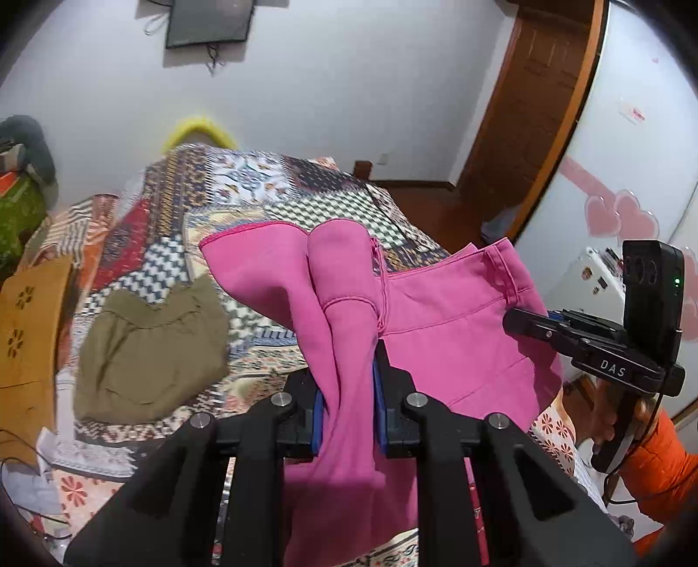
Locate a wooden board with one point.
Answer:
(31, 327)

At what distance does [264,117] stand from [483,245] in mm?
1635

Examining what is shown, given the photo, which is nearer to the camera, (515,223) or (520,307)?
(520,307)

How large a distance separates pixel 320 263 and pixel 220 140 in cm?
142.7

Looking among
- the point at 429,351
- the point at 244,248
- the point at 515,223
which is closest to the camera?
the point at 244,248

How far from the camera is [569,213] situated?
95.5 centimetres

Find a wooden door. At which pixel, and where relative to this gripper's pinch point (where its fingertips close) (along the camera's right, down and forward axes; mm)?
[537, 109], offset (1365, -1290, 1160)

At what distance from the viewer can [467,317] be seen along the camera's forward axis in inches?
7.10

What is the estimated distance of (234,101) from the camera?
3.407 ft

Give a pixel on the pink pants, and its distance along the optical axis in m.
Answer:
[441,332], 0.171 m

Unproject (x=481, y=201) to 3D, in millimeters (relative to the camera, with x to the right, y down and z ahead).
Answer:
(1099, -667, 1983)

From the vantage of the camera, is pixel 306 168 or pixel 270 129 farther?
pixel 270 129

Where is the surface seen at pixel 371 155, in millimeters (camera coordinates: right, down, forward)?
(144, -877, 1728)

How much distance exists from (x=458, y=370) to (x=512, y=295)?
0.070 m

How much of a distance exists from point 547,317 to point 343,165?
5.702 feet

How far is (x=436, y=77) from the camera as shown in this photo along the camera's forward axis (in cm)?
140.3

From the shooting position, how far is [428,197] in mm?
2078

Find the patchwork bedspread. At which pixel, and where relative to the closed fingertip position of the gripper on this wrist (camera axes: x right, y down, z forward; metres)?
(262, 192), offset (-0.203, -0.240, 0.442)

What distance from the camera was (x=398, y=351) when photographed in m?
0.153

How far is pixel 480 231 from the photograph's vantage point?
1.747 m

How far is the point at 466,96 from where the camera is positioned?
63.71 inches
